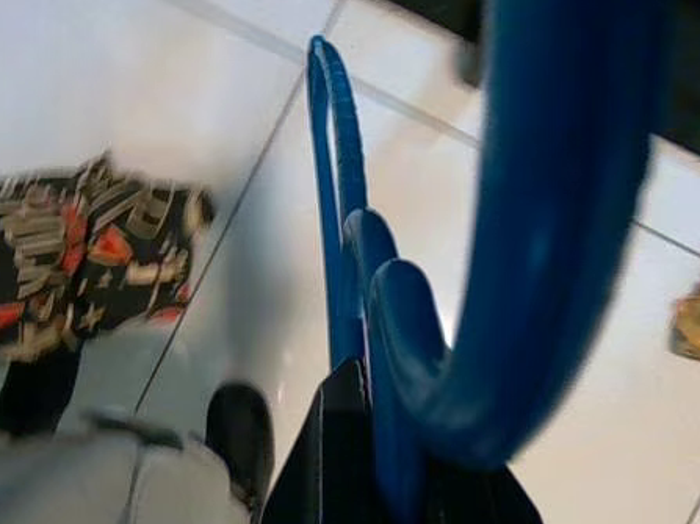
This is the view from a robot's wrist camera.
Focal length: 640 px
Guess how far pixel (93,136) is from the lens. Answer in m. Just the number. 0.678
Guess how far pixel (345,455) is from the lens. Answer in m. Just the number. 0.073
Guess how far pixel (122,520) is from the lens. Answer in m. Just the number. 0.295
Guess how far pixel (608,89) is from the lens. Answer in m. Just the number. 0.064
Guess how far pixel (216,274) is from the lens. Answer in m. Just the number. 0.668
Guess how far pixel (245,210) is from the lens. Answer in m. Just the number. 0.672
